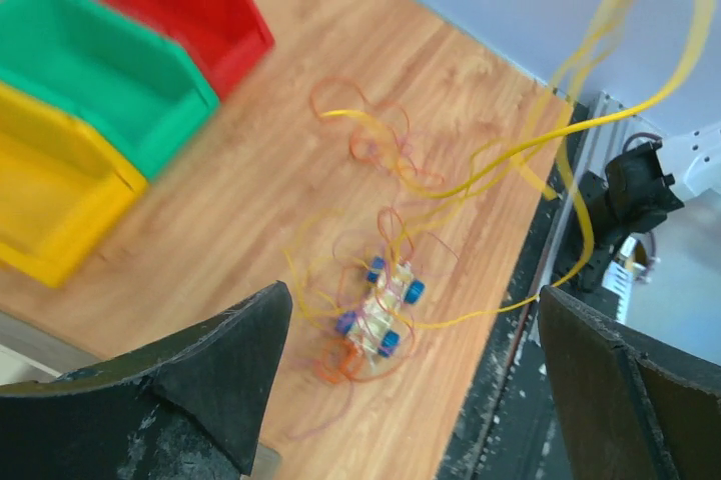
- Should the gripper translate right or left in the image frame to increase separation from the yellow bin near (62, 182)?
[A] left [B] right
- [B] right
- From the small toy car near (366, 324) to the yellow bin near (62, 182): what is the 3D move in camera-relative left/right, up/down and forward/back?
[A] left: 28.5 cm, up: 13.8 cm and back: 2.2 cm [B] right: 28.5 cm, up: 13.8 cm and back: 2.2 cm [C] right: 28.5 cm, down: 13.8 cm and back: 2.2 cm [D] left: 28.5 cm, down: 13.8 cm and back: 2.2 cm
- [A] left: 28.5 cm, up: 13.8 cm and back: 2.2 cm
